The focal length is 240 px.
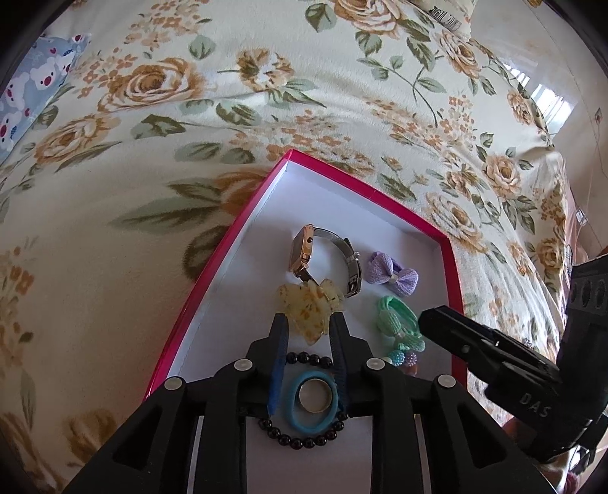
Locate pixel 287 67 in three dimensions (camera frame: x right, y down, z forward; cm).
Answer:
(-3.2, -32.6, 33.8)

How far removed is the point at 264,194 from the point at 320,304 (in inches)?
4.37

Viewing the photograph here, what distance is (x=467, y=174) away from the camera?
1.638 ft

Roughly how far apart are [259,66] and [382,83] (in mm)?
248

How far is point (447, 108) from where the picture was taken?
0.43m

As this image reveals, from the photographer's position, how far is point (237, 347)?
5.53 inches

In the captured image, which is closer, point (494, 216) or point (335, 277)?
point (335, 277)

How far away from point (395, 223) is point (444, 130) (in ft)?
1.33

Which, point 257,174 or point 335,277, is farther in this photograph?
point 257,174

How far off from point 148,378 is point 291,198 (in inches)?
7.95

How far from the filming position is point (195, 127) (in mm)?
269

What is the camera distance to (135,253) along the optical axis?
148mm

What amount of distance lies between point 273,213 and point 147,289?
0.422 feet

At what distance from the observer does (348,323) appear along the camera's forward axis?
0.593 ft

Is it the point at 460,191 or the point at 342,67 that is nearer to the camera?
the point at 342,67

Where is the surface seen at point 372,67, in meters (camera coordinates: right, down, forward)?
(0.135, -0.369, 0.365)

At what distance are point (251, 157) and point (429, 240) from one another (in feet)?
0.81

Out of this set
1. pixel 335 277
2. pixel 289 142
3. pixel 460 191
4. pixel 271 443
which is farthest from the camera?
pixel 460 191

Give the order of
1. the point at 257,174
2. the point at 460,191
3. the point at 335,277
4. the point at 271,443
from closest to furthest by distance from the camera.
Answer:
the point at 271,443 < the point at 335,277 < the point at 257,174 < the point at 460,191

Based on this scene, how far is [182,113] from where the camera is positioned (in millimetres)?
276

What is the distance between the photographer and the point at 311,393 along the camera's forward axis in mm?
137

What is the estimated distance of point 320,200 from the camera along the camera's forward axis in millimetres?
249

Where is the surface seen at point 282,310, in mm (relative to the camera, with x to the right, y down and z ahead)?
(-15, 46, 167)
